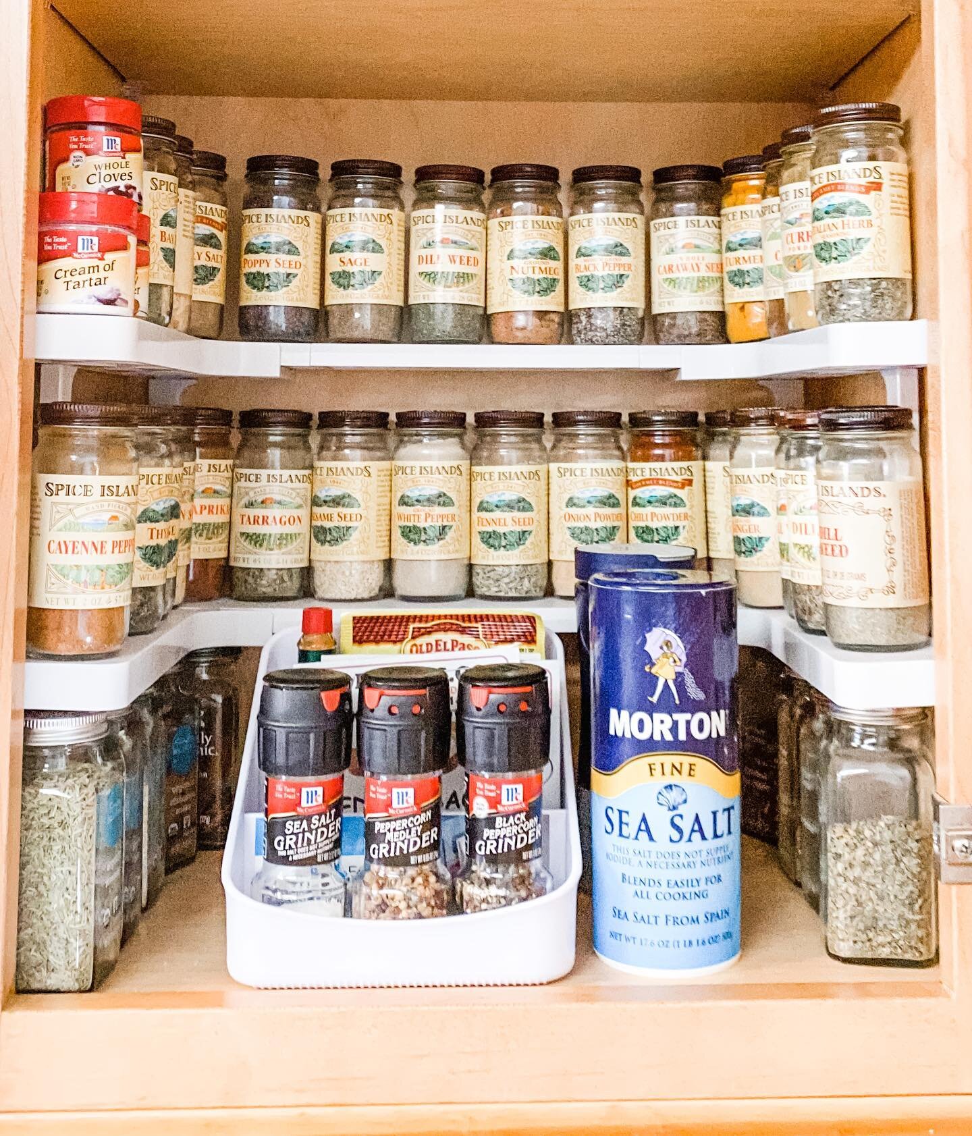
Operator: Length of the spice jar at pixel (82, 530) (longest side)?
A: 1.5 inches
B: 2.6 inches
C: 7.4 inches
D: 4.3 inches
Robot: D
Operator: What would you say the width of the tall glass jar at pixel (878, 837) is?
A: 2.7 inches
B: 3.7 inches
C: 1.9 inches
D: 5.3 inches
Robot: C
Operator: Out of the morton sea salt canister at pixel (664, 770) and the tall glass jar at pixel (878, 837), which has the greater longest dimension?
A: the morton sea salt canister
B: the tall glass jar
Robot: A
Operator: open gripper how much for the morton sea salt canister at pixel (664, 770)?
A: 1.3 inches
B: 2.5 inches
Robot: B
